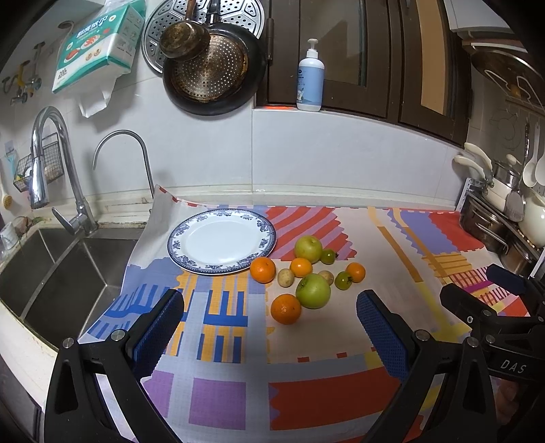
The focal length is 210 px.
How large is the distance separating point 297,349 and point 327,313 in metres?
0.075

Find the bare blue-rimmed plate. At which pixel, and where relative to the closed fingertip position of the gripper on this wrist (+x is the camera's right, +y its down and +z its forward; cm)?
[221, 241], offset (-9.6, -1.5, 28.4)

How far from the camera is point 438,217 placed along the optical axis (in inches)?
20.53

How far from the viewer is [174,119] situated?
1.330 ft

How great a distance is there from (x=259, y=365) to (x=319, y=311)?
0.119 metres

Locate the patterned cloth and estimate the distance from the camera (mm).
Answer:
(218, 385), 187 mm

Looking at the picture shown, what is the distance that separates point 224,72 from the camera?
31.9 cm

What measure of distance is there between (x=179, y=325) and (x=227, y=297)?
8.6 cm

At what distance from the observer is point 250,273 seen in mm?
346

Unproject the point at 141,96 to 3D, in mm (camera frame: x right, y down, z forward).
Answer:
(-312, -328, 359)

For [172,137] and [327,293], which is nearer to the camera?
[327,293]

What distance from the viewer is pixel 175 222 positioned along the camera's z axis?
18.35 inches

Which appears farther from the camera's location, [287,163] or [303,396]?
[287,163]

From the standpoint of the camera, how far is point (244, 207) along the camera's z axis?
52.0 centimetres

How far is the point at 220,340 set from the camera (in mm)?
241

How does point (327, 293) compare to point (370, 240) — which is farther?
point (370, 240)

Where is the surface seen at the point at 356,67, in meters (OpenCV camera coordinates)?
(0.235, -0.444, 0.403)

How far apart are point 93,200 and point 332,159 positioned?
73.7 cm

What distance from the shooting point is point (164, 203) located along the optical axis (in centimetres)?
43.7
